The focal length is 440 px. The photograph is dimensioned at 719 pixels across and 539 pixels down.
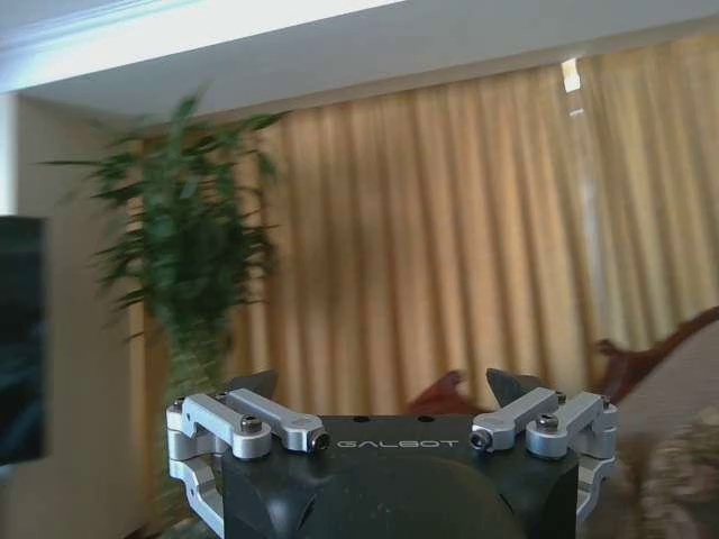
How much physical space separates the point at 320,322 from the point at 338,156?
3.031 feet

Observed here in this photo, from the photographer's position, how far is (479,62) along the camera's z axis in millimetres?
2129

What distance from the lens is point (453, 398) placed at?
169.4 cm

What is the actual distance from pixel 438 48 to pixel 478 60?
9.42 inches

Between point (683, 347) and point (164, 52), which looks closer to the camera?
point (683, 347)

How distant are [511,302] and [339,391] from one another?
3.273ft

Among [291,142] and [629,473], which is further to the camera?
[291,142]

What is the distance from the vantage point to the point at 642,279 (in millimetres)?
2100

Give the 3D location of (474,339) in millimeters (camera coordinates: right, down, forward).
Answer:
(566, 320, 2207)

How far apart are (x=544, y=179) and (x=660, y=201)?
0.55 meters

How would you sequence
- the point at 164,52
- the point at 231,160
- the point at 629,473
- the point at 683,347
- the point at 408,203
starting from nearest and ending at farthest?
the point at 629,473 → the point at 683,347 → the point at 164,52 → the point at 231,160 → the point at 408,203

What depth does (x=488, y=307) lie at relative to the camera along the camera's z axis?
2.20 m

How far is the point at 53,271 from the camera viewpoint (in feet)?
6.88

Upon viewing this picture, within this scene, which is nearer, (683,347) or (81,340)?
(683,347)

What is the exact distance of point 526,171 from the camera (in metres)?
2.23

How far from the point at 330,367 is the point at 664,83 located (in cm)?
221.3

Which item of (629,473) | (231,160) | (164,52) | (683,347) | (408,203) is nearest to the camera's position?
(629,473)

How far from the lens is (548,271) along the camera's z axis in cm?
215.6

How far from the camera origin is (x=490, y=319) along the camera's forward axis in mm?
2191

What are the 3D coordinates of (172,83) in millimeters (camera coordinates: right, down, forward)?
(-872, -888, 2028)

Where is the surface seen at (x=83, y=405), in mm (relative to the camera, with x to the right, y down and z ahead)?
(-1378, 647, 2178)

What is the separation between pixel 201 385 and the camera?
169.0 centimetres

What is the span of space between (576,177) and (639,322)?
75.7 cm
